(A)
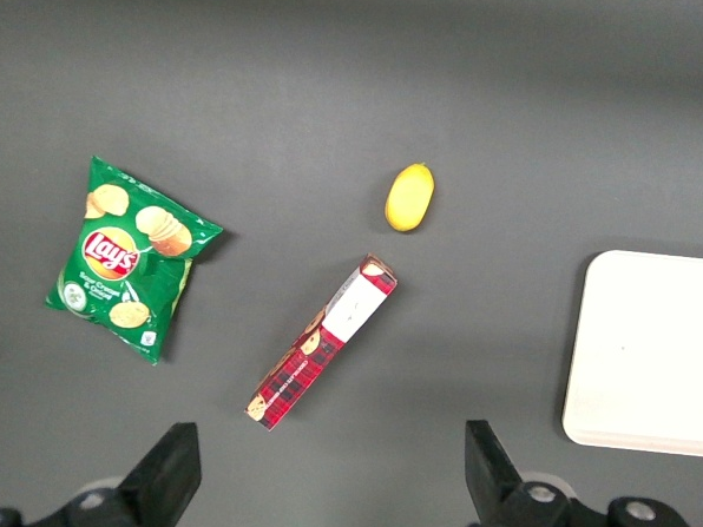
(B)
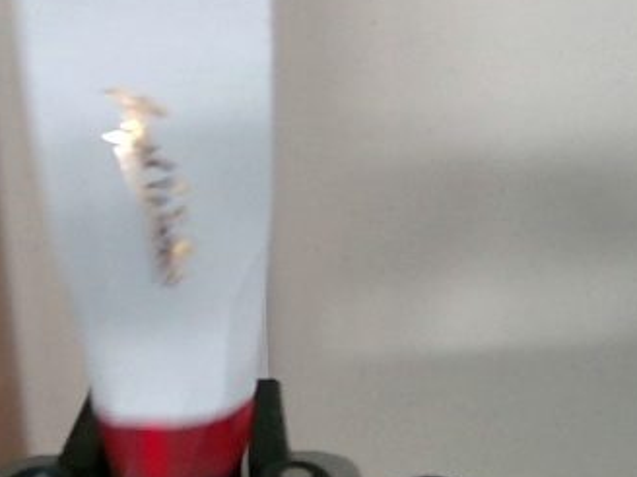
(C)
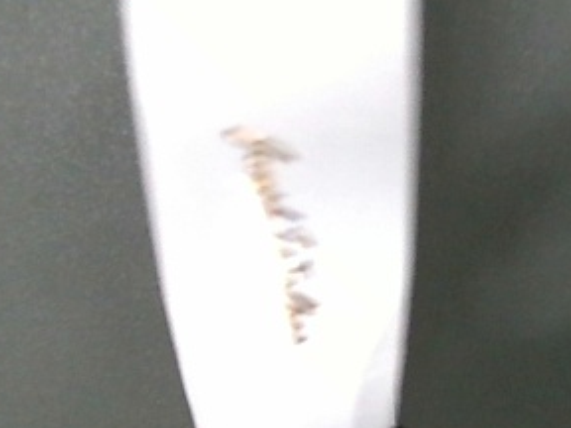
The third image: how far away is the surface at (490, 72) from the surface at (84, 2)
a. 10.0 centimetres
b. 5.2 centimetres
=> a
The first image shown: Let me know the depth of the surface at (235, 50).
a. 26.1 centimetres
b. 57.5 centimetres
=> b
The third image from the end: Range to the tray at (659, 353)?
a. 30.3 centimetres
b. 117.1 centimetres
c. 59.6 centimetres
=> c
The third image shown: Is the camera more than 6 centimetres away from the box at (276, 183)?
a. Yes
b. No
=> a
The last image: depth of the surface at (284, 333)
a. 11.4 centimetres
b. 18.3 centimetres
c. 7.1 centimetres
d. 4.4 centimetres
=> a
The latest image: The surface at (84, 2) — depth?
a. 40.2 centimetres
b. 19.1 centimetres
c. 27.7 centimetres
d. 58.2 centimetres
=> b
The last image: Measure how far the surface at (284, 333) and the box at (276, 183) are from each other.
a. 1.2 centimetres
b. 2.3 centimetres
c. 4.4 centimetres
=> b
